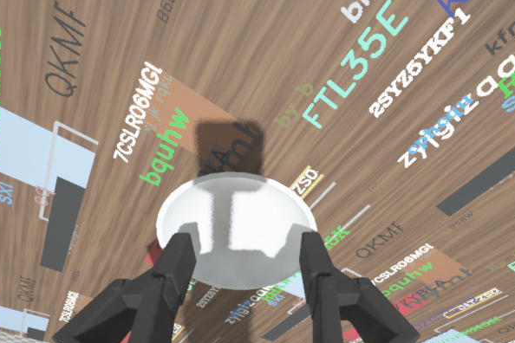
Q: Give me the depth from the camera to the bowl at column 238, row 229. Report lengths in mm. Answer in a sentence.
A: The bowl at column 238, row 229 lies at roughly 154 millimeters from the camera.
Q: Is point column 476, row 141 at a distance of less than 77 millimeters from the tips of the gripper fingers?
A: No.
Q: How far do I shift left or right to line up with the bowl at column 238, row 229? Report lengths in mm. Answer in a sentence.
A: The side-to-side move that centers the gripper on the bowl at column 238, row 229 is 7 millimeters left.
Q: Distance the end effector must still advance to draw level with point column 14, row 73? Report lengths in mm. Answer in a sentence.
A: Measured along the approach axis, the fingertips are short of point column 14, row 73 by 29 millimeters.
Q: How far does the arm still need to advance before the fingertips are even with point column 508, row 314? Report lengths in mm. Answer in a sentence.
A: Depth-wise, along the approach, point column 508, row 314 lies in front of the fingers by 29 millimeters.
